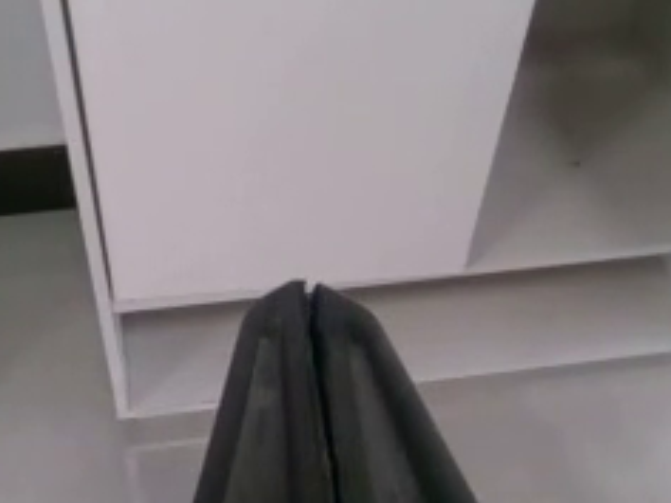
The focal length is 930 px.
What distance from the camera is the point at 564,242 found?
621 mm

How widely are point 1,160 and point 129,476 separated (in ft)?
0.958

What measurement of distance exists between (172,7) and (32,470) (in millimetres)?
335

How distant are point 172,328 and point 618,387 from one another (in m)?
0.329

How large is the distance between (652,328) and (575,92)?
0.184 m

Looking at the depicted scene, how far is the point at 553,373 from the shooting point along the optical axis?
70.6 centimetres

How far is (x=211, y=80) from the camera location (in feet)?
1.494

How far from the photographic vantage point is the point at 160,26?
1.412ft

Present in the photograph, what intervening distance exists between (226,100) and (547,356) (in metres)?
0.338

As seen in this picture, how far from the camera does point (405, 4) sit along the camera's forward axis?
451 millimetres

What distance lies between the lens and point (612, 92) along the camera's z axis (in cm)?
73.1

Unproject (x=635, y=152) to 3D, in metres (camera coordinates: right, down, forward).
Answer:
(0.206, -0.067, 0.685)

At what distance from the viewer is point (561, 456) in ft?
2.140

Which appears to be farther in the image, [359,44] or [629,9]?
[629,9]

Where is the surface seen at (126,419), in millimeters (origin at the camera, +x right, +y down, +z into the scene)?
(-147, 117, 633)

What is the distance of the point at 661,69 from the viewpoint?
2.437ft

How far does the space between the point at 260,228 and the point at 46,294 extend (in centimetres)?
26.2

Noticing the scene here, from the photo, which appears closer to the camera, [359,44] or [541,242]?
[359,44]

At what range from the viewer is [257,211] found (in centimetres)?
52.0

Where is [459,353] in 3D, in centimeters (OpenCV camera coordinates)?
(8.8, 7.5, 68.1)
